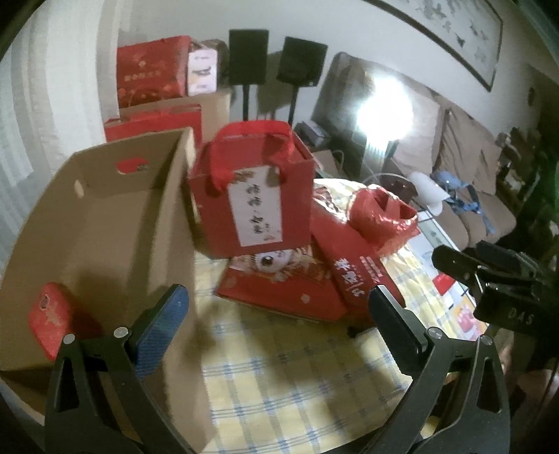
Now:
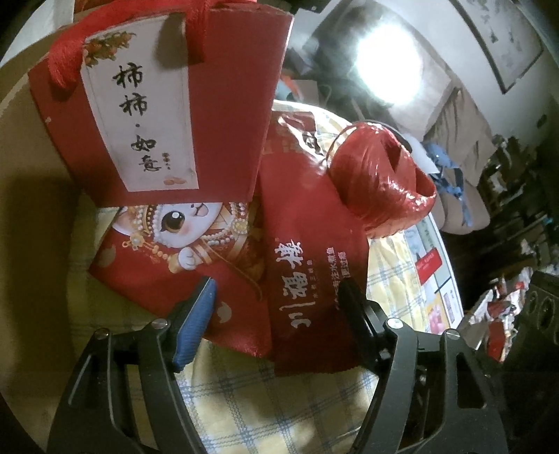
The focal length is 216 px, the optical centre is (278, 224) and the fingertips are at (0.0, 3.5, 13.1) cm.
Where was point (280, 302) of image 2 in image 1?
[345, 287]
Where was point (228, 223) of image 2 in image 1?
[298, 258]
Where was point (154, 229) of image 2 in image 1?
[257, 265]
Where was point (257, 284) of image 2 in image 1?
[320, 283]
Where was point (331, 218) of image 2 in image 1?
[354, 245]
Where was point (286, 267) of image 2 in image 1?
[342, 270]
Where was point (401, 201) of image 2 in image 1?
[391, 226]
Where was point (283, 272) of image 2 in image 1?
[341, 273]
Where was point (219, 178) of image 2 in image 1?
[293, 235]
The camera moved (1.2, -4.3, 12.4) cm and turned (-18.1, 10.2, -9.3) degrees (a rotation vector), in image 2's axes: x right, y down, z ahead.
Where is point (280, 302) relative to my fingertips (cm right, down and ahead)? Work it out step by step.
Match in image 1: (345, 287)
Lens distortion: small
Corrected for the turn = (345, 287) rotated by (18.1, -10.2, 9.3) degrees = (298, 222)
Shift in y = 222 - 302 = -80 px
Pixels from centre = 222 - 224 = -2 px
Depth = (focal length · move down - pixels from centre · move ahead) / shift = (216 · (-4.3) - (-2) · 12.4) / (-80) = (-928.8 - (-24.8)) / (-80) = -904 / (-80) = 11.3 cm
Right of the camera = (x - centre x) · depth / focal length = (280 - 278) · 11.3 / 216 = 0.1 cm
Down from the camera = (y - centre y) · depth / focal length = (302 - 224) · 11.3 / 216 = 4.1 cm
Offset = (right, down, depth) - fingertips = (0.1, 4.1, 11.3) - (0.0, 3.5, 13.1) = (0.1, 0.6, -1.8) cm
Between the fingers? yes
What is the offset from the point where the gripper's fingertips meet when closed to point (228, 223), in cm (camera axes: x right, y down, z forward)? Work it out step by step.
Match in image 1: (298, 258)
Lens distortion: small
Corrected for the turn = (298, 258) rotated by (18.1, -10.2, 9.3) degrees = (259, 189)
Shift in y = 189 - 223 = -34 px
Pixels from centre = 189 - 224 = -35 px
Depth = (focal length · move down - pixels from centre · move ahead) / shift = (216 · (-4.3) - (-35) · 12.4) / (-34) = (-928.8 - (-434)) / (-34) = -494.8 / (-34) = 14.6 cm
Right of the camera = (x - centre x) · depth / focal length = (228 - 278) · 14.6 / 216 = -3.4 cm
Down from the camera = (y - centre y) · depth / focal length = (223 - 224) · 14.6 / 216 = -0.1 cm
Offset = (right, down, depth) - fingertips = (-3.4, -0.1, 14.6) - (0.0, 3.5, 13.1) = (-3.4, -3.6, 1.5) cm
Between the fingers? no
